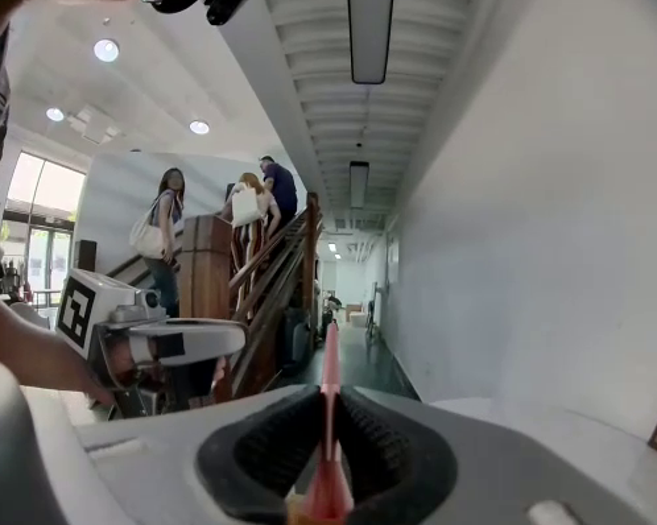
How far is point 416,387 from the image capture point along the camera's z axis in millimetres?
1605

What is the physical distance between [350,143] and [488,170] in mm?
1848

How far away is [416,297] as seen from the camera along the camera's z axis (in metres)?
2.032

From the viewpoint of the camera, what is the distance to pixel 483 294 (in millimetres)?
870

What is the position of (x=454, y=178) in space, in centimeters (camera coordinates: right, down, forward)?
(88.7, -61.7, 124.7)

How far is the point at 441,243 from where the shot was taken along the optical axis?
1.477 meters

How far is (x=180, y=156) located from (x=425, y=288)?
3.376 metres

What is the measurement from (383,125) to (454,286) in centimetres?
182.1

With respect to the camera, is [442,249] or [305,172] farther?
[305,172]

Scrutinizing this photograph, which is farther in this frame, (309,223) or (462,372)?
(309,223)

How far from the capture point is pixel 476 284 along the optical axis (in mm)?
944

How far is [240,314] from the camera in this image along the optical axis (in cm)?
111.1

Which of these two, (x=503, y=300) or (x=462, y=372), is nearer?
(x=503, y=300)

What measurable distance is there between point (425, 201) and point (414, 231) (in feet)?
1.456

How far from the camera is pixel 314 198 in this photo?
327.9 cm

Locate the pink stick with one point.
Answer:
[330,355]

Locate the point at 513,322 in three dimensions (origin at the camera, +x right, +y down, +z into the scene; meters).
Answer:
(0.768, 0.226, 0.616)

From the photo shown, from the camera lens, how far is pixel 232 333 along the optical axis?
167mm
